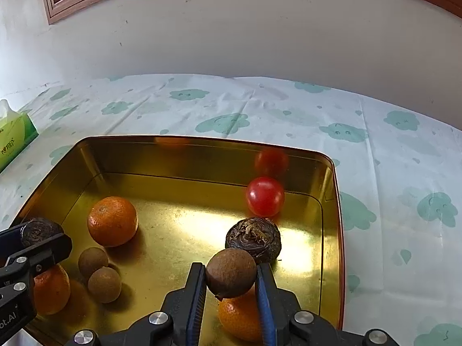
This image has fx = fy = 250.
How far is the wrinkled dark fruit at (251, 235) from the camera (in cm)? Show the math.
Actual size ≈ 3.7 cm
Endpoints: (232, 226), (281, 250)
Size in the image = √((281 − 232)² + (250 − 226)²) = 55 px
Distance = focal length × actual size / size in the image = 250 × 3.7 / 55 = 16.8 cm
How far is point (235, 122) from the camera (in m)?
0.298
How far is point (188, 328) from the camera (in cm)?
7.4
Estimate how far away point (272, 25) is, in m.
0.406
